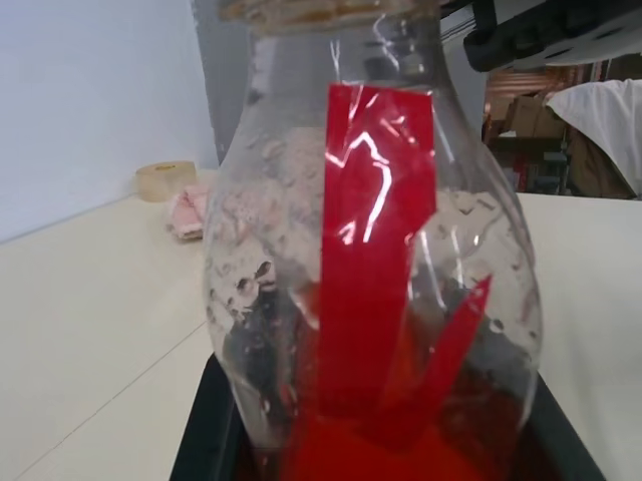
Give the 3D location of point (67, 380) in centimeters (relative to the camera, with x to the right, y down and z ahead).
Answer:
(-18.9, 10.2, 29.3)

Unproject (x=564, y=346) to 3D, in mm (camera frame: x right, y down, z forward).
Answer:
(185, 78, 298)

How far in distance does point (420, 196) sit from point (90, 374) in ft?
1.046

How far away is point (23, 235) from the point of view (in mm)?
560

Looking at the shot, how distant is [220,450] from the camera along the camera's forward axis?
0.062 metres

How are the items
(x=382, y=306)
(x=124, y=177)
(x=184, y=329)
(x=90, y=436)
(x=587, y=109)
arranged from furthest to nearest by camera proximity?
(x=587, y=109) → (x=124, y=177) → (x=184, y=329) → (x=90, y=436) → (x=382, y=306)

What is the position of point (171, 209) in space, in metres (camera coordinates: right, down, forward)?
(-0.208, -0.047, 0.548)

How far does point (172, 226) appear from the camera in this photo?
55.3cm

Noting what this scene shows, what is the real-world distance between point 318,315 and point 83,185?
68.1 cm

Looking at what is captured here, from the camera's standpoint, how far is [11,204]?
1.763 ft

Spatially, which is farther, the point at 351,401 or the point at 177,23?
the point at 177,23

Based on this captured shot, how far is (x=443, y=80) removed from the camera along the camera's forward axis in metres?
0.074

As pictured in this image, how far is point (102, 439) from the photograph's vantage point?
246 mm

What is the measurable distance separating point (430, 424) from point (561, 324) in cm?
31.3

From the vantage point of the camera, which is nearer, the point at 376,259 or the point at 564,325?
the point at 376,259

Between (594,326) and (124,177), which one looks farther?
(124,177)

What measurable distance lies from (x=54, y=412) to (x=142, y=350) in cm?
7.1

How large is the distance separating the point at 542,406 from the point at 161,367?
289 millimetres

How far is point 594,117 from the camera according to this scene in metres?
1.234

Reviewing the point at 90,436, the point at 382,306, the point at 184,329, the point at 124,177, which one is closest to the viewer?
the point at 382,306

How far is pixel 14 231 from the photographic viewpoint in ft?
1.796

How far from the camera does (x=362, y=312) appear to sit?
6.5 centimetres

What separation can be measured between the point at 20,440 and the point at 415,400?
0.292 metres
